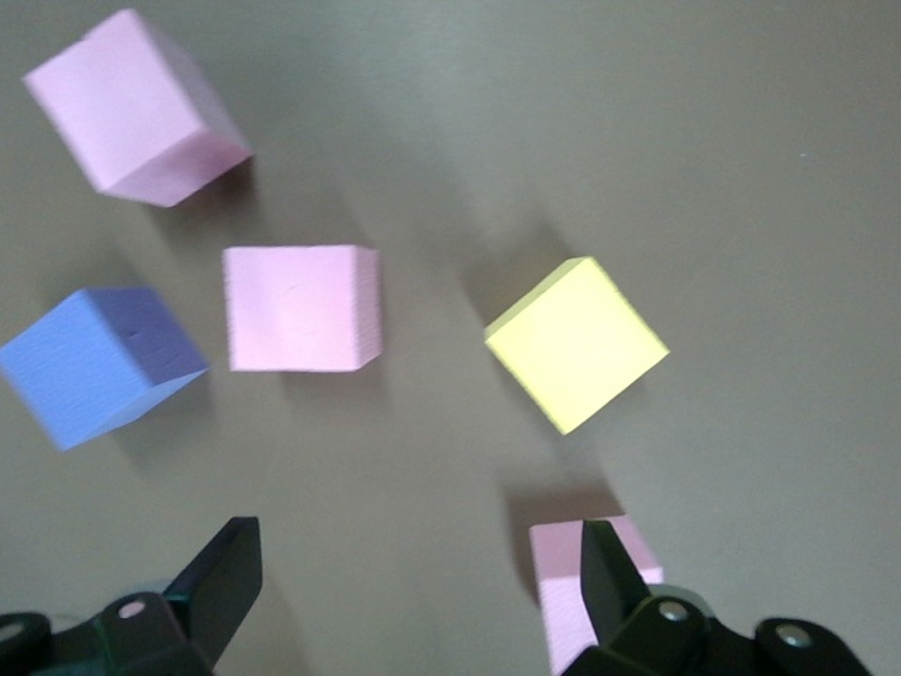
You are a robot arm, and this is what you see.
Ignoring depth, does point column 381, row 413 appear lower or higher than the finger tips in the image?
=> Higher
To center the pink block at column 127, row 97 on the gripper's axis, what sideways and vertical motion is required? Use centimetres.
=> 14 cm to the left; 17 cm up
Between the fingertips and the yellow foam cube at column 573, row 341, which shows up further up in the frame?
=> The yellow foam cube at column 573, row 341
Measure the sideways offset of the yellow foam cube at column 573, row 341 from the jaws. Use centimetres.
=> 7 cm to the right
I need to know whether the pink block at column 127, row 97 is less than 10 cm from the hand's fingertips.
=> No
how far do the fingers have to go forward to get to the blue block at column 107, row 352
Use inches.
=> Approximately 4 in
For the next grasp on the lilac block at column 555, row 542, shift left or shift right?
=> Right
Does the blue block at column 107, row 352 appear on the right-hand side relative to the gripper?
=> No
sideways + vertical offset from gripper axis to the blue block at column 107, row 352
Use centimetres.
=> 16 cm to the left; 5 cm up
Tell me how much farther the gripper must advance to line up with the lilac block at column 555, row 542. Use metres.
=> Approximately 0.14 m
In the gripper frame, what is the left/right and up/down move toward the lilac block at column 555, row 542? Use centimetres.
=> 7 cm to the right; 6 cm down
